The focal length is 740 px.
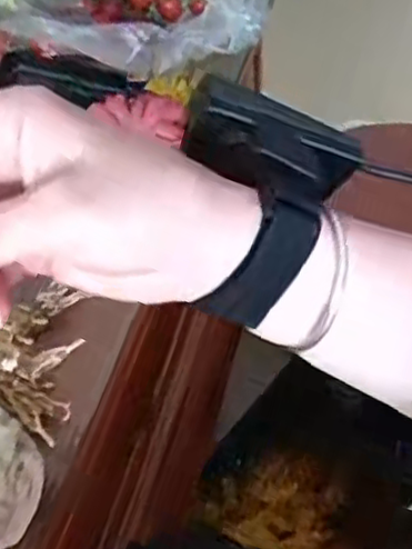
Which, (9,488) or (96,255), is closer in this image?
(96,255)

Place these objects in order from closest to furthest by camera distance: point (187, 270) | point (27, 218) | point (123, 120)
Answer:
point (27, 218)
point (187, 270)
point (123, 120)

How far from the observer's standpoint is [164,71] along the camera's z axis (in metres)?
0.614

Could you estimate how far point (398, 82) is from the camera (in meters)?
1.542

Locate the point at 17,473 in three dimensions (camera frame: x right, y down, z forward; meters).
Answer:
(-0.097, 0.103, 0.382)

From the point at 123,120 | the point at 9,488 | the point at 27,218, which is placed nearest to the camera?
the point at 27,218

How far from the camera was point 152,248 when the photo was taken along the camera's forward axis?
10.46 inches

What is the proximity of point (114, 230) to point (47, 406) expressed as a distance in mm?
189

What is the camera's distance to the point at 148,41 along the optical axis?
615 millimetres

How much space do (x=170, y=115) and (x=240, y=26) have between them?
0.334 feet

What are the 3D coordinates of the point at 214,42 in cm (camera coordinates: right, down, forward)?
(0.7, -18.9, 60.2)

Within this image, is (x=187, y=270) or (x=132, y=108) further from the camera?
(x=132, y=108)

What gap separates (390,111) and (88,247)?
4.904 feet

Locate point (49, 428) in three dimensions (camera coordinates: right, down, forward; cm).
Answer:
(-8.8, 8.7, 41.8)

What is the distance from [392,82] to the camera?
5.092ft

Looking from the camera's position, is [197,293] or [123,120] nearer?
[197,293]

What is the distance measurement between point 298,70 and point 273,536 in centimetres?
104.0

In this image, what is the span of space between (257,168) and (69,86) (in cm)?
38.1

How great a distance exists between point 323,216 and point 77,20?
39.7cm

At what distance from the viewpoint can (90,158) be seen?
24.2 centimetres

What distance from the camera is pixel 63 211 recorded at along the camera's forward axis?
243 millimetres

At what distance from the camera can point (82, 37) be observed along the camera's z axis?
604 mm

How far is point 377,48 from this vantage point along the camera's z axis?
1456 millimetres
